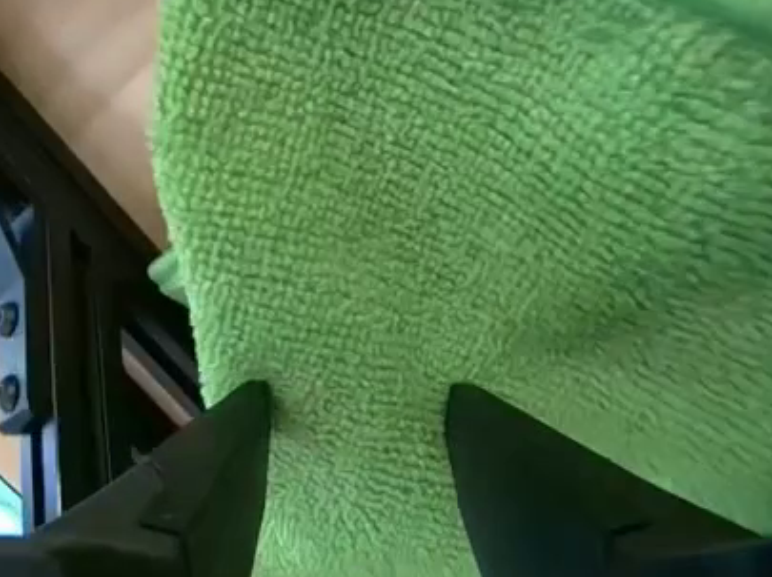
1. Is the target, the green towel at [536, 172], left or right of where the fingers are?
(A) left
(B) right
B
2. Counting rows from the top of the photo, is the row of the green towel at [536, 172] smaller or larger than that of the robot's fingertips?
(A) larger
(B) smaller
B
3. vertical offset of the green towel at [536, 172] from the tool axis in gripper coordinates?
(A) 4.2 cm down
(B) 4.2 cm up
B
